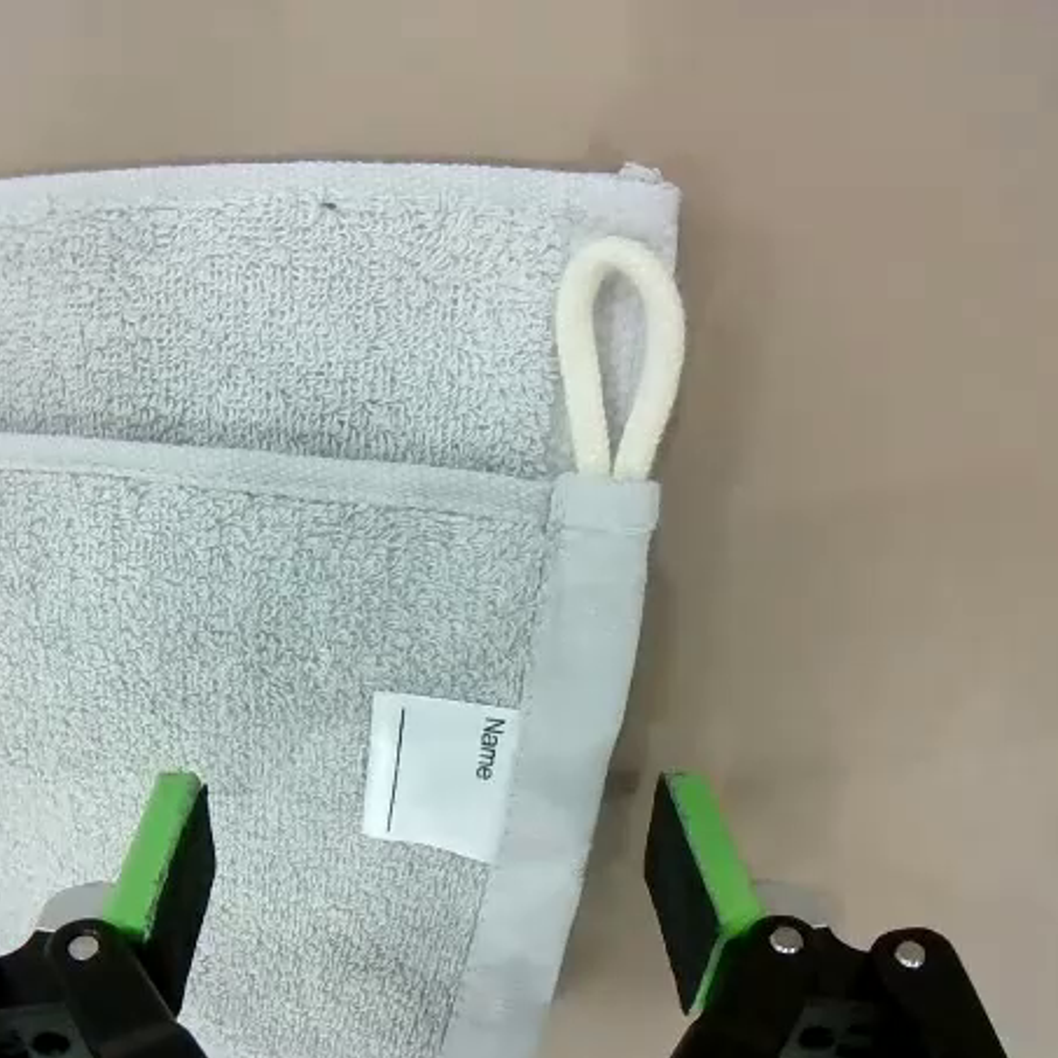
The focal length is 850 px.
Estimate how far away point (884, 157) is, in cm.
11.0
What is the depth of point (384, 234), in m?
0.126
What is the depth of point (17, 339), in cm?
14.1
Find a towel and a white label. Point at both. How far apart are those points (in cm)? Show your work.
Towel: pixel (71, 484), depth ≈ 15.0 cm
White label: pixel (440, 764), depth ≈ 16.0 cm
Offset in the image plane ≈ 8.7 cm
Depth offset = 16.0 - 15.0 = 1.0 cm
Total distance = √(offset in the image plane² + depth offset²) = √(8.7² + 1.0²) = 8.8 cm
